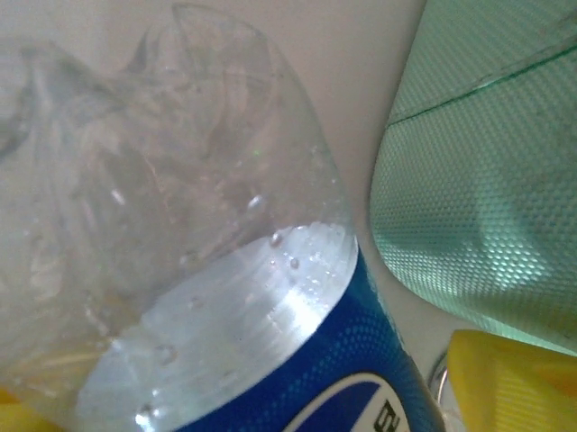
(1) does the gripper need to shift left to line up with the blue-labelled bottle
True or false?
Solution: true
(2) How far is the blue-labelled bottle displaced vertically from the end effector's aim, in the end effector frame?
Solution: 3.1 cm up in the tool frame.
